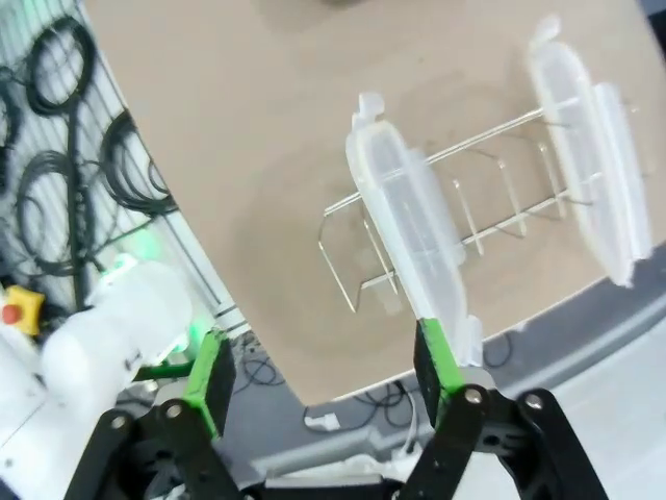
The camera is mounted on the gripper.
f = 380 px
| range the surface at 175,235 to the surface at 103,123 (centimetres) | 22.5 |
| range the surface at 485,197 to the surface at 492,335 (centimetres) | 15.8 |
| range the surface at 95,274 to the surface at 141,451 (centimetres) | 60.7 |
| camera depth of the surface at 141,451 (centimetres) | 8.6 |
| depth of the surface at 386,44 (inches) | 12.8 |
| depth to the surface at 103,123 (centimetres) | 49.8 |
